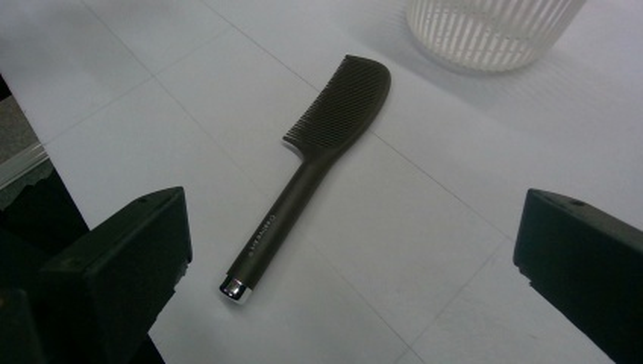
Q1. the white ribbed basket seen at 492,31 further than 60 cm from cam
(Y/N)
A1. N

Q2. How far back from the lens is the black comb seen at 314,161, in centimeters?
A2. approx. 22.9 cm

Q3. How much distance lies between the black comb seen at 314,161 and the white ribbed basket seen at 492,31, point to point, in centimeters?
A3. approx. 15.6 cm

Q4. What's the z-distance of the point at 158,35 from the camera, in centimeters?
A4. approx. 32.9 cm

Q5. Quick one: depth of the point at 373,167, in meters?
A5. approx. 0.238 m

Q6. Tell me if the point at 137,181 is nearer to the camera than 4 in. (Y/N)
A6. N

